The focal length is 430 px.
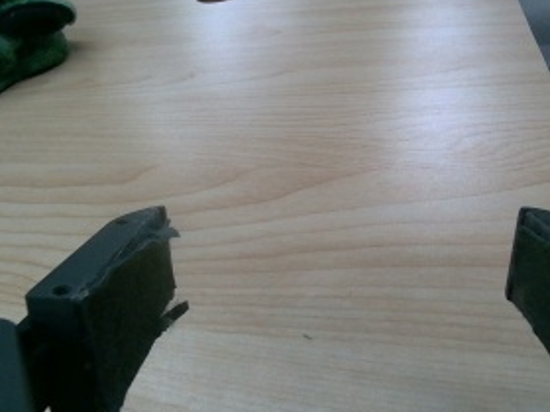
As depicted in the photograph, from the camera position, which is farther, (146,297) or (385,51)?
(385,51)

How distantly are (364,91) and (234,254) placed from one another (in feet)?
0.41

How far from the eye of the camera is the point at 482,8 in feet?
0.94

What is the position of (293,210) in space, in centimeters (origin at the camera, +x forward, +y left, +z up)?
(17.8, -0.8, -0.2)

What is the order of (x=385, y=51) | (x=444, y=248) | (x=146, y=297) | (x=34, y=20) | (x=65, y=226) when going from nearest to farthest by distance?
(x=146, y=297) → (x=444, y=248) → (x=65, y=226) → (x=385, y=51) → (x=34, y=20)

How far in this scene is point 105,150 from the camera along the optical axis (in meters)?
0.24

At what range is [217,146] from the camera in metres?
0.22

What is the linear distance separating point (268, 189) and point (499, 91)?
0.13 metres

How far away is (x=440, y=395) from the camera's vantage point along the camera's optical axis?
0.12m

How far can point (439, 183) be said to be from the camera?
173 millimetres

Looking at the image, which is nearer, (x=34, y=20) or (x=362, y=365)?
(x=362, y=365)

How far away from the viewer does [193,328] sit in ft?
0.48

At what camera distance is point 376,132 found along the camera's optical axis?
0.677ft

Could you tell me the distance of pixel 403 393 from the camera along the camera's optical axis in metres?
0.12

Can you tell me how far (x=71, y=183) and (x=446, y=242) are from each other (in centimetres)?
18.1

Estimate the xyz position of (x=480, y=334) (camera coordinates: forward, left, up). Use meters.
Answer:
(0.125, -0.062, -0.039)

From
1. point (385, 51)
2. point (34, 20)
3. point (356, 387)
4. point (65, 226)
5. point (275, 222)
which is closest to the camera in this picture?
point (356, 387)

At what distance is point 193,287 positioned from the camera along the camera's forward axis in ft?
0.52

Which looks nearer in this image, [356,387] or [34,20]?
[356,387]

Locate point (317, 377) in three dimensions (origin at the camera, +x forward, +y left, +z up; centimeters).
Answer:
(12.6, -1.3, -5.1)

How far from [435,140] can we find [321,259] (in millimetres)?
85

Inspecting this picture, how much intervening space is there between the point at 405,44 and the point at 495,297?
7.56 inches

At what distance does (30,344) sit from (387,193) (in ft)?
0.46
